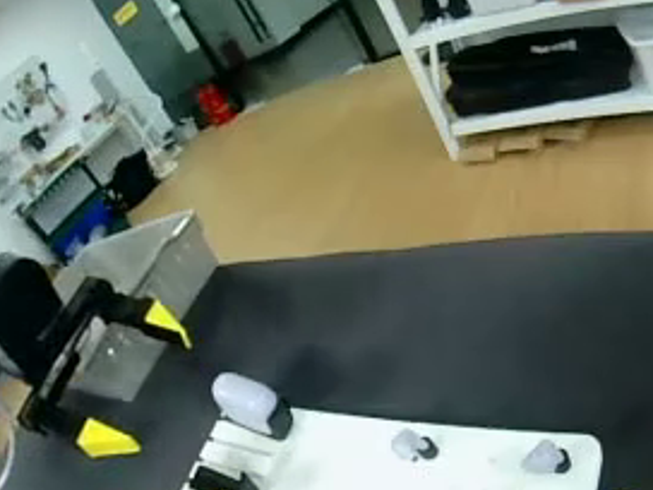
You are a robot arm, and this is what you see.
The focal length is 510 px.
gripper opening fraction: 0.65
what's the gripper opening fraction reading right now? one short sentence the gripper opening fraction reads 0.65.
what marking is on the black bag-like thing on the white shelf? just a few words small pale lettering or logo
What's the distance to point 390,289 from the camera position? Answer in cm. approx. 43 centimeters
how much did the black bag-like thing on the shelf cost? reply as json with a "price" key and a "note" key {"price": null, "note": "can't tell the price from a photo"}
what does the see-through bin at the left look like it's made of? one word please plastic
Find the depth of the spot near 250,399. Answer in cm. approx. 34 centimeters
